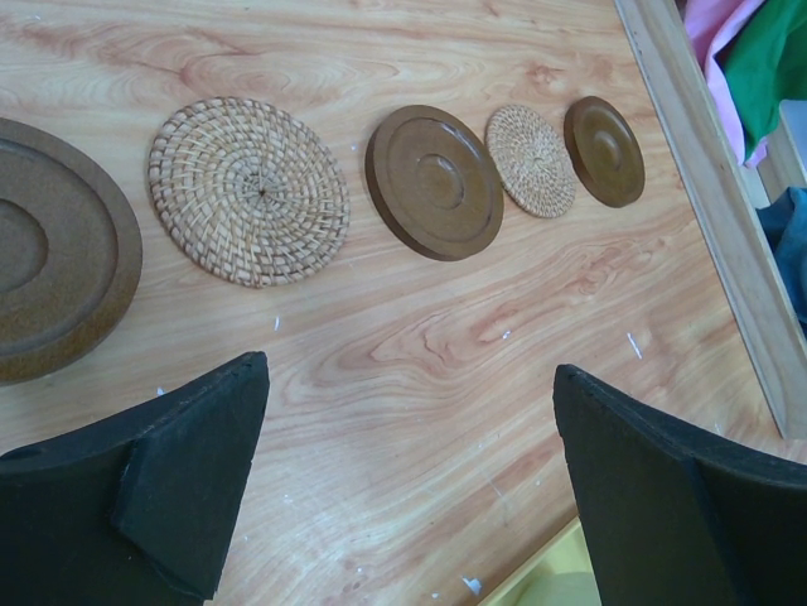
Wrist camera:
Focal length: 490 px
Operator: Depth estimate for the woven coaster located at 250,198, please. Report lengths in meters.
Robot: 0.260 m
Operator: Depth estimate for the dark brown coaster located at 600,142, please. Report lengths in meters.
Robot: 0.468 m
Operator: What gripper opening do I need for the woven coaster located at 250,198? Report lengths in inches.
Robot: 4.2 in
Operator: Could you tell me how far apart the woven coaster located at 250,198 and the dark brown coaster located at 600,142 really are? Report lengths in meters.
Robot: 0.353 m
